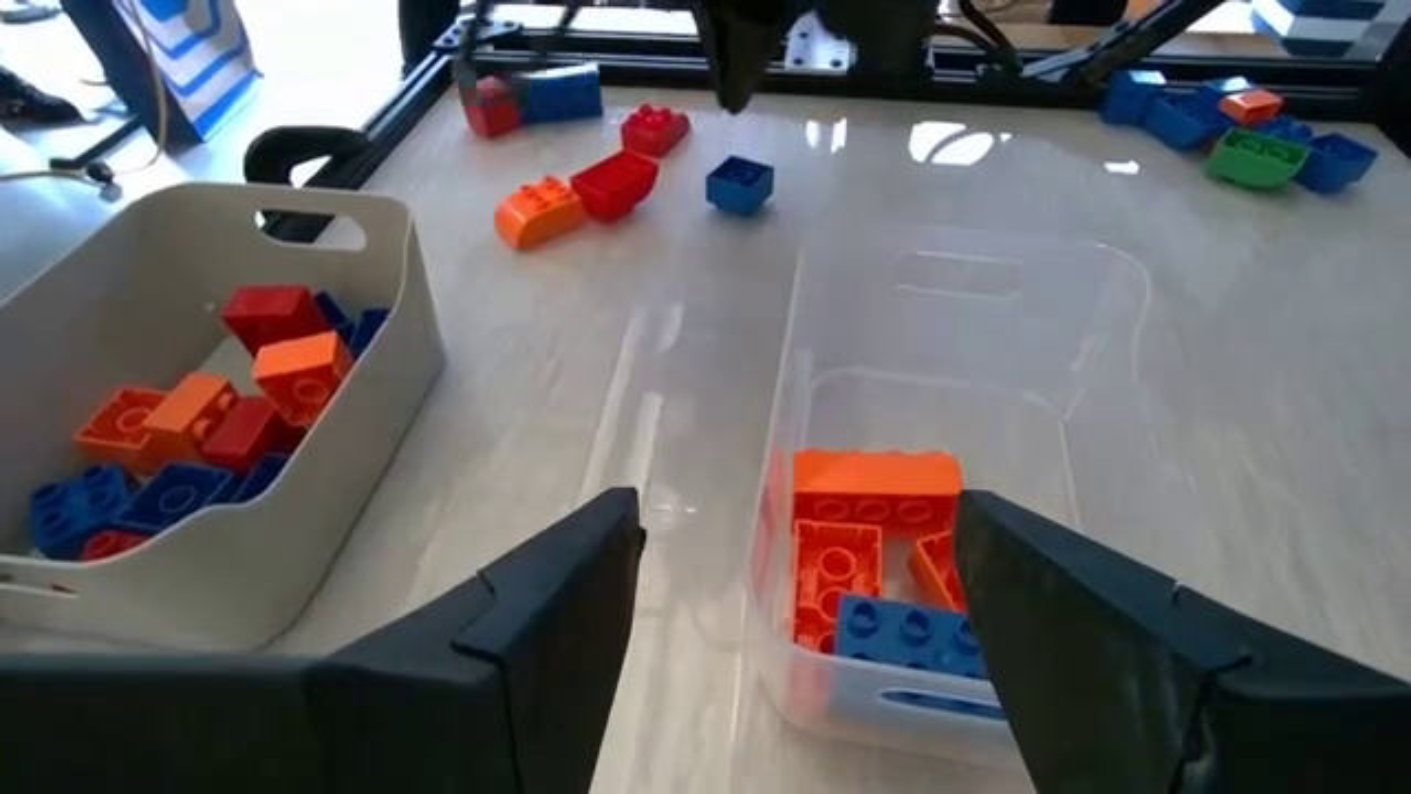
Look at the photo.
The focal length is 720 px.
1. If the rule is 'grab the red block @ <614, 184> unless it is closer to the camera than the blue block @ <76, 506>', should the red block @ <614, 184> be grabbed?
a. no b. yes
b.
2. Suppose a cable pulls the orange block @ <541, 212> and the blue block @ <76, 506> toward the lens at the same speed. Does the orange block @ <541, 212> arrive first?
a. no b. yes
a.
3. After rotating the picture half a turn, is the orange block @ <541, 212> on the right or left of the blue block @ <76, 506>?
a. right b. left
b.
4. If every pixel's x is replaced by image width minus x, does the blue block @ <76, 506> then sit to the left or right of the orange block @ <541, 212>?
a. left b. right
b.
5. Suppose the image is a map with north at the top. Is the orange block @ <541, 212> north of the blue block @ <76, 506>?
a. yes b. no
a.
